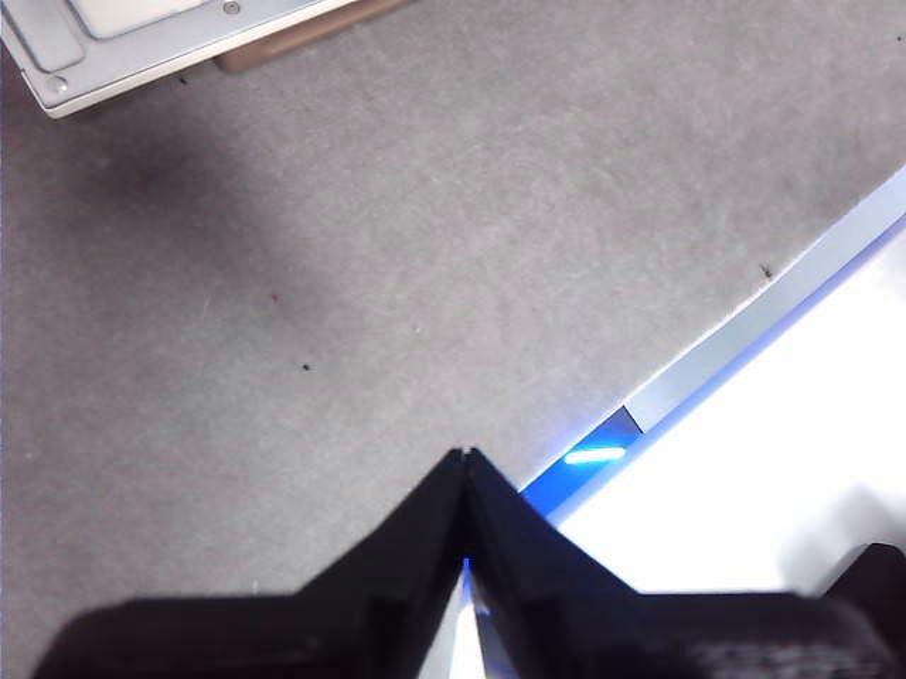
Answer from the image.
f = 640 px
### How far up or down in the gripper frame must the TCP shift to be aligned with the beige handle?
up by 8.9 centimetres

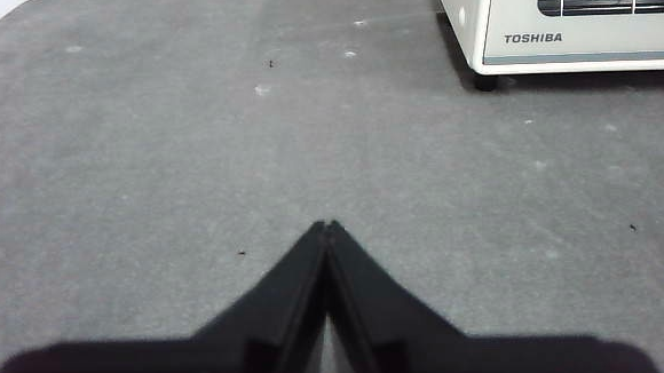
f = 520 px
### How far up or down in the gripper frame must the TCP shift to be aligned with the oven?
up by 2.8 centimetres

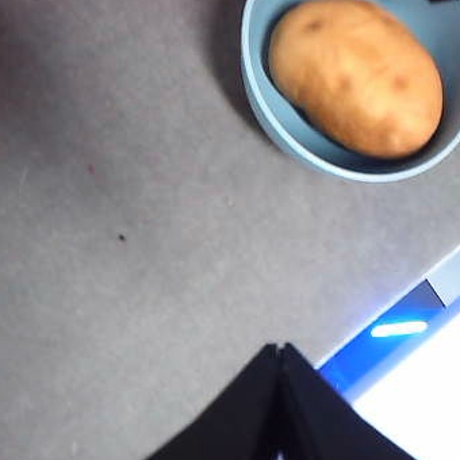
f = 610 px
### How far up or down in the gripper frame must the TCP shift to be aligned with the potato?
up by 4.9 centimetres

